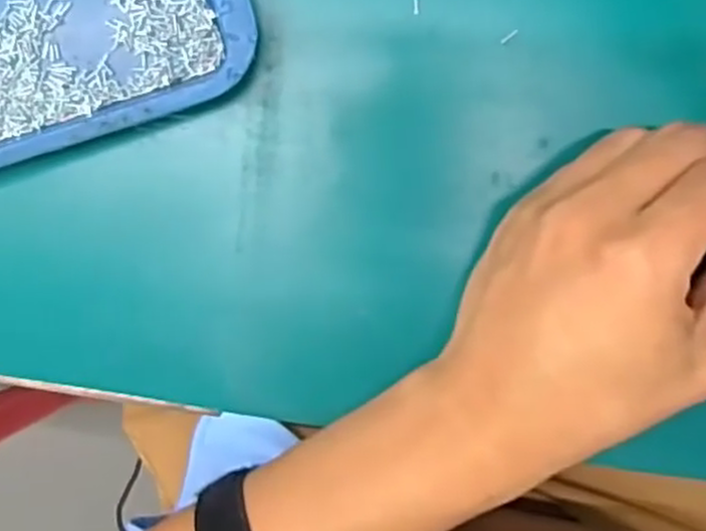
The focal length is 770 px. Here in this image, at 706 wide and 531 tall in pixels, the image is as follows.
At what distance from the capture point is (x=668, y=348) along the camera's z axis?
9.90 inches

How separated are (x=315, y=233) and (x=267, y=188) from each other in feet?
0.085

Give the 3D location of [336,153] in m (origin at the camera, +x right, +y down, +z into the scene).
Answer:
(-0.007, -0.045, 0.302)

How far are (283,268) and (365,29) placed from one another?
98 millimetres

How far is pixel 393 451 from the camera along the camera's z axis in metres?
0.278

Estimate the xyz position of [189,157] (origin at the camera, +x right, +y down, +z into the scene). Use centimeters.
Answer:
(-6.6, -4.3, 30.1)

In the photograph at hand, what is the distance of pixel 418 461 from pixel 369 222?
88 millimetres

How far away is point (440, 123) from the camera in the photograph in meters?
0.300

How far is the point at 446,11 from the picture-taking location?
0.290 metres

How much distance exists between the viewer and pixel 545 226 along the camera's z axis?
0.257 metres

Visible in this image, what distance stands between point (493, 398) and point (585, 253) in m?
0.055

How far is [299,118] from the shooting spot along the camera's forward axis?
298mm

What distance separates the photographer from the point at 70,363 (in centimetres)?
31.1

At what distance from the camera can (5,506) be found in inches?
61.67

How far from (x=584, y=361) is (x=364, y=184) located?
0.101 m

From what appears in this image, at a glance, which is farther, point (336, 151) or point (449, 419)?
point (336, 151)

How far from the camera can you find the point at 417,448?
0.275 meters

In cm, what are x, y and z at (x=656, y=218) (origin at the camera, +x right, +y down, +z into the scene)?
(8.7, -1.6, 24.6)

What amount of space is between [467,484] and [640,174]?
0.371 ft
